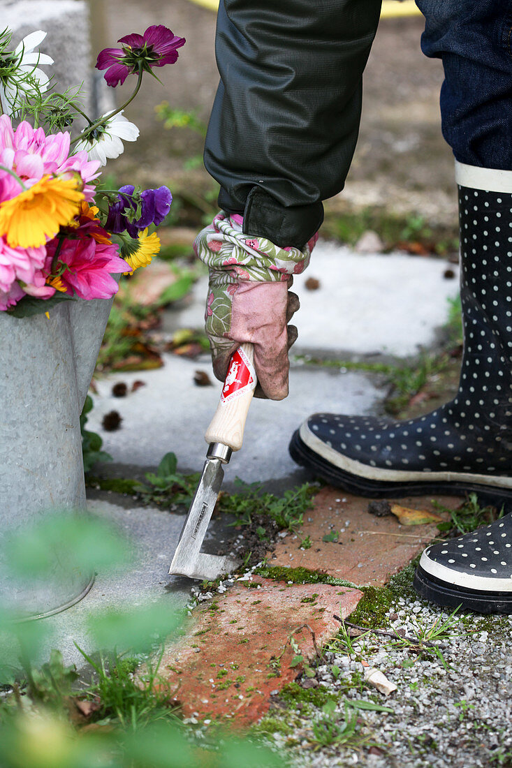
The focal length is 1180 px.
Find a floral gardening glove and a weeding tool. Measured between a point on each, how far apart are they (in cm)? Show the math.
Floral gardening glove: at (251, 300), depth: about 112.8 cm
Weeding tool: at (213, 468), depth: about 112.0 cm
Difference across the image: about 16.5 cm
Depth difference = 112.8 - 112.0 = 0.8 cm
Distance = sqrt(difference across the image^2 + depth difference^2) = sqrt(16.5^2 + 0.8^2) = 16.5 cm
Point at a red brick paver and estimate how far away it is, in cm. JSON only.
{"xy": [251, 644], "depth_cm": 106.3}
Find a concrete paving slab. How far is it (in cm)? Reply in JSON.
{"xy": [196, 409], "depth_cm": 151.0}
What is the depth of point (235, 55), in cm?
108.0
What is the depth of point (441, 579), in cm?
110.0
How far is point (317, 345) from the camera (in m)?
1.695
